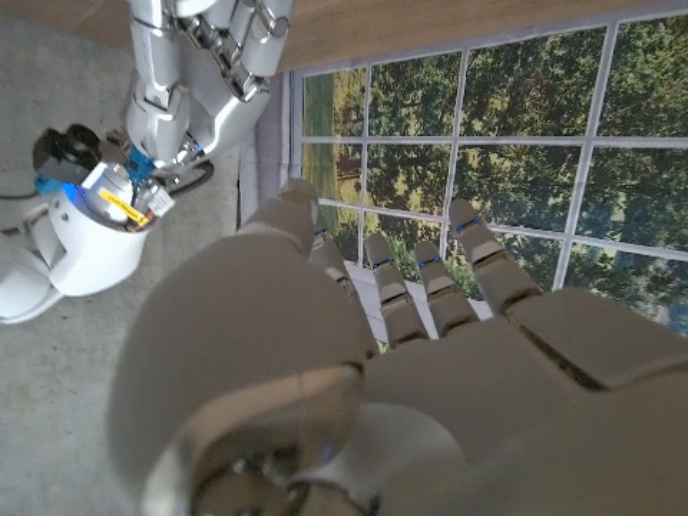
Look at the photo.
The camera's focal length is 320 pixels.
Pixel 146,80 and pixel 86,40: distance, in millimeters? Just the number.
804

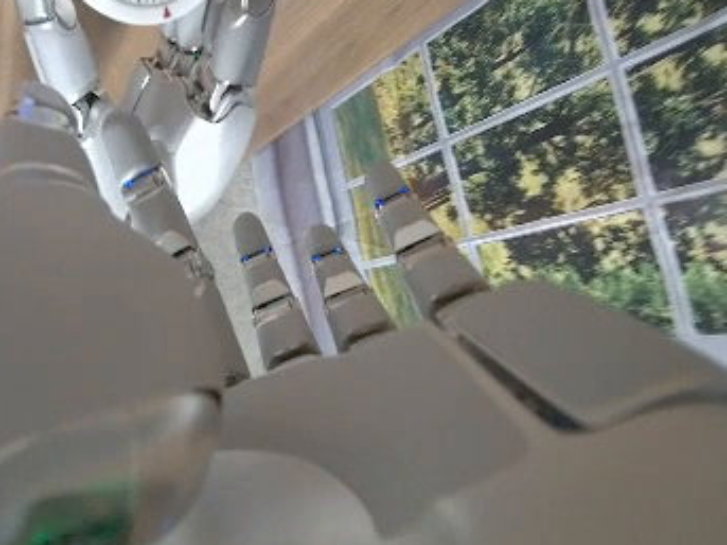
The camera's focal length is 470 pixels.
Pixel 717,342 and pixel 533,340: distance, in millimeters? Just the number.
562

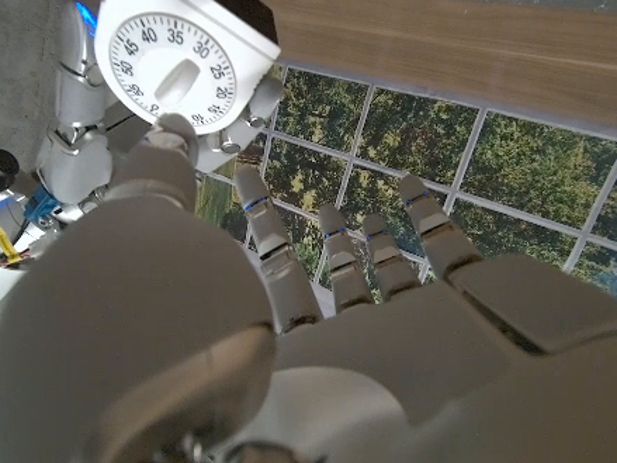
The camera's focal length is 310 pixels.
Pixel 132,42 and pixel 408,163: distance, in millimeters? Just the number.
497

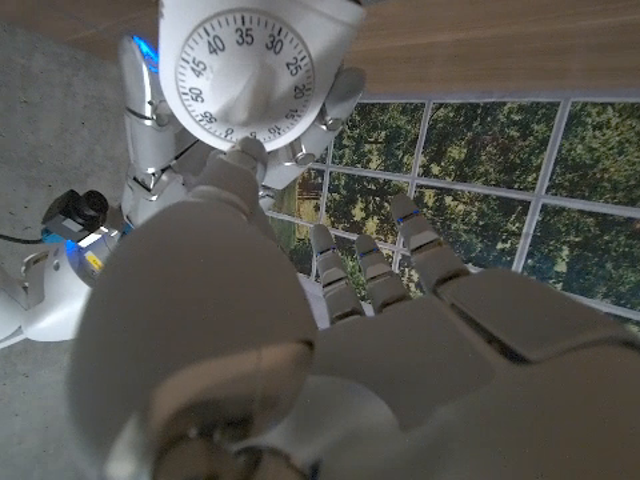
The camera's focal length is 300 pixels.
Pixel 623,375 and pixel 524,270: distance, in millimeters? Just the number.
531

